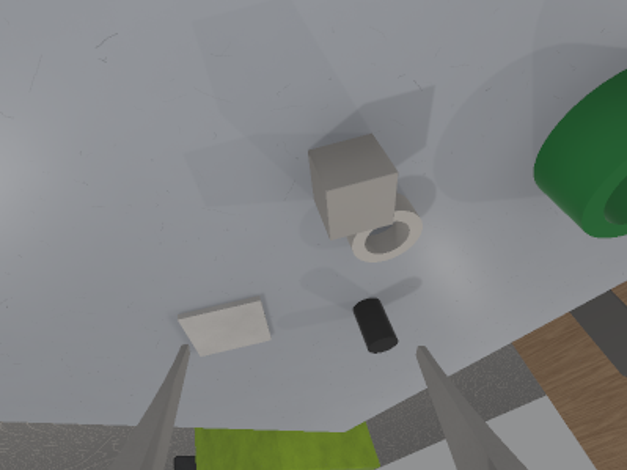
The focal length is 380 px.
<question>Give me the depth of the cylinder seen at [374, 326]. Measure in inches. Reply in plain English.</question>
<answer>The cylinder seen at [374, 326] sits about 13.2 in away.</answer>
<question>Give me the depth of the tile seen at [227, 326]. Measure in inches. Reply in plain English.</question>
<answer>The tile seen at [227, 326] sits about 12.5 in away.</answer>
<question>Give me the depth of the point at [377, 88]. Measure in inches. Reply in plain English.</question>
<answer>The point at [377, 88] sits about 8.1 in away.</answer>
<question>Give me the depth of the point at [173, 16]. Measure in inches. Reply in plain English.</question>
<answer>The point at [173, 16] sits about 6.1 in away.</answer>
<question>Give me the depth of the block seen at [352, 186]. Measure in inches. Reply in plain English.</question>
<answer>The block seen at [352, 186] sits about 7.7 in away.</answer>
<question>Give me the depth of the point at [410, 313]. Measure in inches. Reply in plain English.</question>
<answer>The point at [410, 313] sits about 15.6 in away.</answer>
